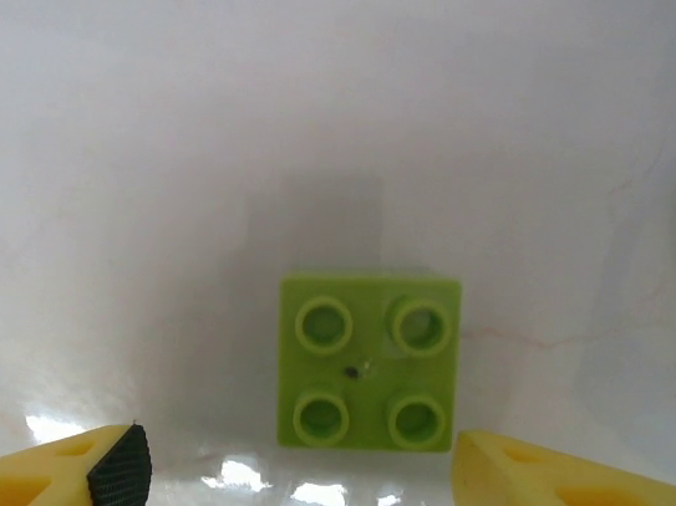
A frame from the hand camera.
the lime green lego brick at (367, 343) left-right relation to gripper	Right
